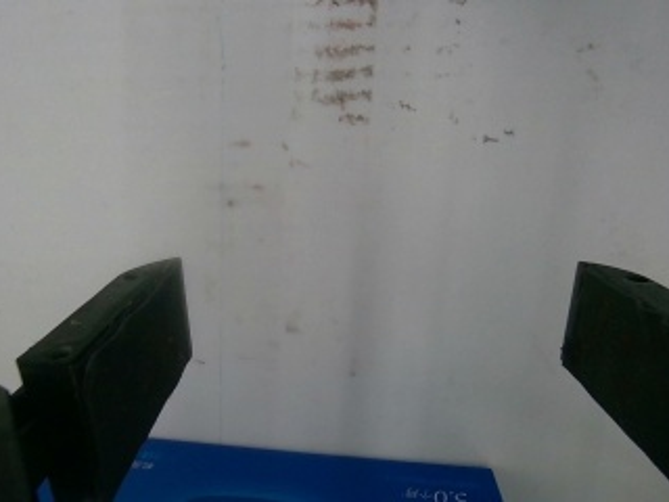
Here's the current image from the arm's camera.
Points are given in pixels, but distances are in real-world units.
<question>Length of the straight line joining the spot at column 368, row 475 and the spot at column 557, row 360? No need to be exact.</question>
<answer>As the crow flies, the spot at column 368, row 475 to the spot at column 557, row 360 is 5 inches.</answer>
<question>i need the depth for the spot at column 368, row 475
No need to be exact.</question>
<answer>From where the picture was taken, the spot at column 368, row 475 is about 10 inches away.</answer>
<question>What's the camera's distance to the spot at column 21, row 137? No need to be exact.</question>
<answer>Relative to the camera, the spot at column 21, row 137 sits at a depth of 10 inches.</answer>
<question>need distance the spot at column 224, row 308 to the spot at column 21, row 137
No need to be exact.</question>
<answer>The actual distance between the spot at column 224, row 308 and the spot at column 21, row 137 is close to 6 inches.</answer>
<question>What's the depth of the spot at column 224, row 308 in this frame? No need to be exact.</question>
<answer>The estimated depth of the spot at column 224, row 308 from the camera is 10 inches.</answer>
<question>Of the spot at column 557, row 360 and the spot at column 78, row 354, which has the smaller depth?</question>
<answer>Of the spot at column 78, row 354 and the spot at column 557, row 360, the one nearer the lens is the spot at column 78, row 354.</answer>
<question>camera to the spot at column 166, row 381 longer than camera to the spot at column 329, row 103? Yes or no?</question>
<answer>No.</answer>
